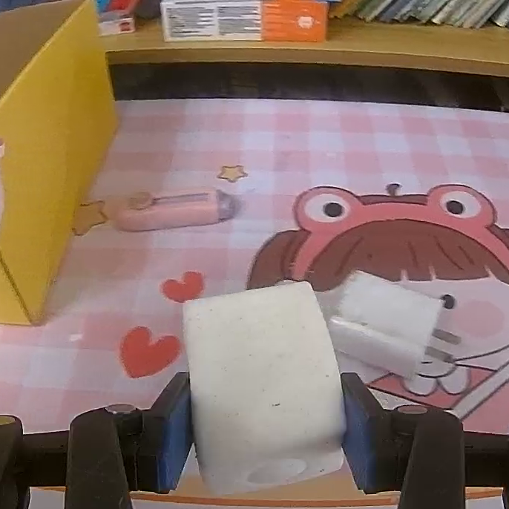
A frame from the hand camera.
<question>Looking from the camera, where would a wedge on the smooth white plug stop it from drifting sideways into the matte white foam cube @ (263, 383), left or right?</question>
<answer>left</answer>
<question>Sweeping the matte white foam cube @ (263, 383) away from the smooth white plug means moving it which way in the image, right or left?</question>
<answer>left</answer>
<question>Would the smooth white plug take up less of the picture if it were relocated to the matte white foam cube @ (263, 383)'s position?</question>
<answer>no</answer>
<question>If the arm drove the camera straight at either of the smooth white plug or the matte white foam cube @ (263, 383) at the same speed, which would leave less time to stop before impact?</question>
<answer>the matte white foam cube</answer>
